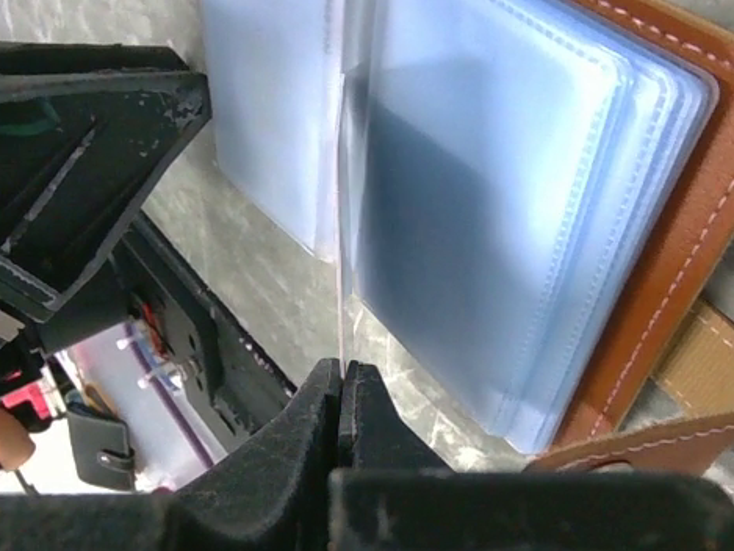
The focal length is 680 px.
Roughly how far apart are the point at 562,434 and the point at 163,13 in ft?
0.634

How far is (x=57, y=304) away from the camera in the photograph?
20.0cm

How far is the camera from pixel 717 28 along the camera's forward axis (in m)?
0.090

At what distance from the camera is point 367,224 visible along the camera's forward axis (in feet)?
0.548

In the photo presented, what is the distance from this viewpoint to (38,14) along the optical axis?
0.364 meters

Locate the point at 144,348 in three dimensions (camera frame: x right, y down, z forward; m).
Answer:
(-0.158, 0.052, 0.482)

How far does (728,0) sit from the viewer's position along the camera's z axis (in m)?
0.092

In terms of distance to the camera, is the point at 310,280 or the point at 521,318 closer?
the point at 521,318

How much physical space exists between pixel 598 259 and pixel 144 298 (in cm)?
31.5

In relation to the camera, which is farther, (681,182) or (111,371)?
(111,371)

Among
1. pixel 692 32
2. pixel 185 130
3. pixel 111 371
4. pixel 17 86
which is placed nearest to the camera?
pixel 692 32

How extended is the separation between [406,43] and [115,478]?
0.732 meters

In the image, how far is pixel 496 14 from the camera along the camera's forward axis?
107mm

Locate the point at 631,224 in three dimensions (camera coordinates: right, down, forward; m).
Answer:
(0.041, -0.008, 0.104)

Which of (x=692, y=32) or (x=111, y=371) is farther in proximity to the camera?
(x=111, y=371)

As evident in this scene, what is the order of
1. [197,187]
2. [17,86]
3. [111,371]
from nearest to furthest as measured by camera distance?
[17,86], [197,187], [111,371]

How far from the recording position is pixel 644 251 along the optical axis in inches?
4.27

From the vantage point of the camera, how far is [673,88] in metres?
0.089

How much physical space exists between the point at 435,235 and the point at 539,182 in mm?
35

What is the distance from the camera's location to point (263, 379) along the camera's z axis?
12.31 inches

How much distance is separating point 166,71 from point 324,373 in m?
0.122

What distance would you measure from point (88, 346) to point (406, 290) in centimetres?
61.4

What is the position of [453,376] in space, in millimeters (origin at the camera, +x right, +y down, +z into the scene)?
(20, 24, 158)
